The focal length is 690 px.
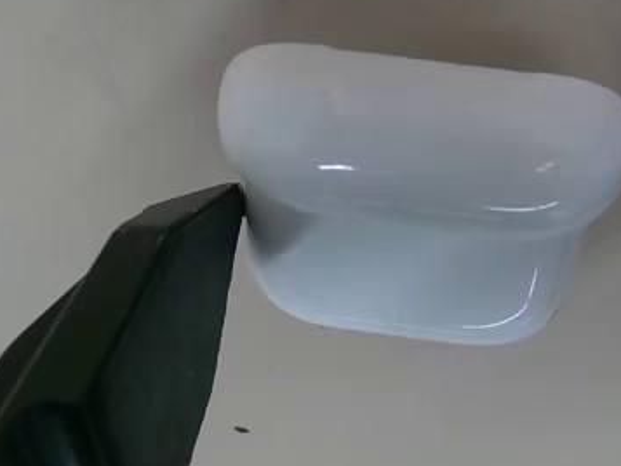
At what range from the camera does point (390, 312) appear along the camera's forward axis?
10.0cm

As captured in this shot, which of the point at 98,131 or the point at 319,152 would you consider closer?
the point at 319,152

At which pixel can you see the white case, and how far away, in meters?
[425, 195], 0.082 meters

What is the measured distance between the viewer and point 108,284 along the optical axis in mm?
72

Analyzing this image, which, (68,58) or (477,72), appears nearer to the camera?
(477,72)

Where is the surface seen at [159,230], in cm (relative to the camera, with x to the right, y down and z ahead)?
(-1.7, 0.0, 8.1)

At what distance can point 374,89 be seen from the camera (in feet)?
0.26

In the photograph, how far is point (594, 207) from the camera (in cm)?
8.0

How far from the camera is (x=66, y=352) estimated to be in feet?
0.22

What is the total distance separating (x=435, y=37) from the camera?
0.304 ft

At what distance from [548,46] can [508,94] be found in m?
0.02

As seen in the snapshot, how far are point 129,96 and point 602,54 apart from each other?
2.79 inches

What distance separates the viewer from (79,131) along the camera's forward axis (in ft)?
0.37

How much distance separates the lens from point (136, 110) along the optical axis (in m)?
0.11

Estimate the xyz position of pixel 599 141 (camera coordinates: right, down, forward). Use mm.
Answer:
(34, -11, 76)

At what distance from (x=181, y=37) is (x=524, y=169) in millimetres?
54
